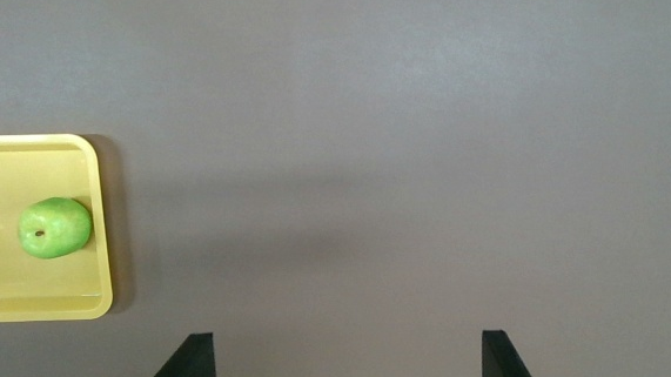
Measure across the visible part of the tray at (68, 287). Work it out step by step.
Physical span ~ 26.6 cm
Edge pixels: (56, 134), (56, 318)
Span in pixels = 318 - 134 = 184 px
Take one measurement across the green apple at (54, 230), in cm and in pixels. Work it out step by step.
Physical span ~ 7.7 cm
Edge pixels: (54, 197), (54, 256)
Span in pixels = 256 - 197 = 59 px
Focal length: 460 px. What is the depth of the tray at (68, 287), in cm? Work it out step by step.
Depth = focal length * physical span / span in pixels = 460 * 26.6 / 184 = 66.5 cm
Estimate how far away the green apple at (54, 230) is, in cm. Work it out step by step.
Depth = focal length * physical span / span in pixels = 460 * 7.7 / 59 = 60.0 cm
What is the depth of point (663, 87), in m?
0.621
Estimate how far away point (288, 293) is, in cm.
66.5
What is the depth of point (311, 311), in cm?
67.0
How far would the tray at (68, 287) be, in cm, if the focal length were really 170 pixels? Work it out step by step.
Depth = focal length * physical span / span in pixels = 170 * 26.6 / 184 = 24.6 cm
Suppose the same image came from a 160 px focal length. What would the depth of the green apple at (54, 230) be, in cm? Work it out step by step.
Depth = focal length * physical span / span in pixels = 160 * 7.7 / 59 = 20.9 cm
